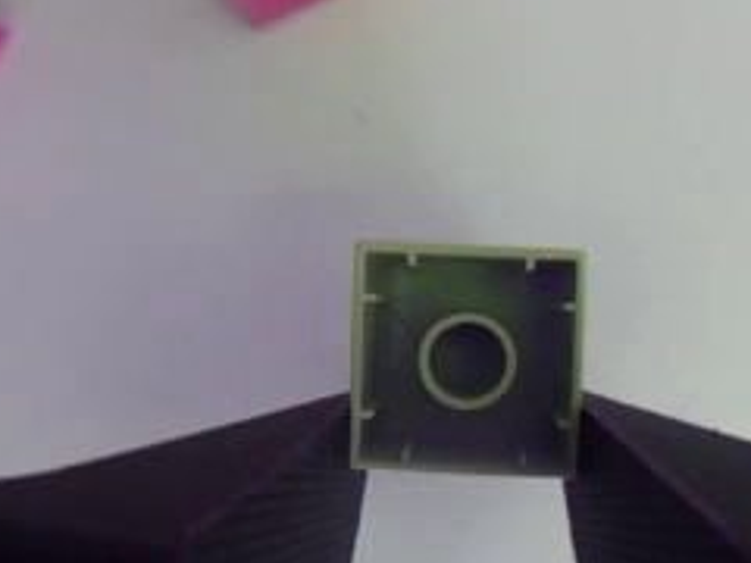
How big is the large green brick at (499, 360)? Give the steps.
Physical size ≈ 3.2 cm
Endpoints: (354, 354), (579, 364)
Size in pixels = √((579 − 354)² + (364 − 354)²) = 225 px
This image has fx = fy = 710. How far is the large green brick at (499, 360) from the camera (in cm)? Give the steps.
Depth = focal length × physical size ÷ size in pixels = 710 × 3.2 ÷ 225 = 10.1 cm
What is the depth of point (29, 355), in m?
0.138
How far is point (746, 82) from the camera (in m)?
0.150
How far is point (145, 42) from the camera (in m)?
0.149
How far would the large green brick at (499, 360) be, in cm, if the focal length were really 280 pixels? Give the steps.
Depth = focal length × physical size ÷ size in pixels = 280 × 3.2 ÷ 225 = 4.0 cm
